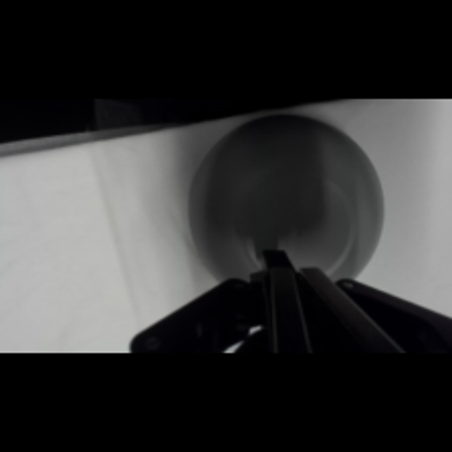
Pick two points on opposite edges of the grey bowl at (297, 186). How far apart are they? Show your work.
True size: about 15.5 cm
Opposite edges: (190, 197), (382, 197)
Size in pixels = 382 - 190 = 192 px
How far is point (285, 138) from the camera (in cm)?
18.2
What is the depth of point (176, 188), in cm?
22.4
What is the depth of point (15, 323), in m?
0.257
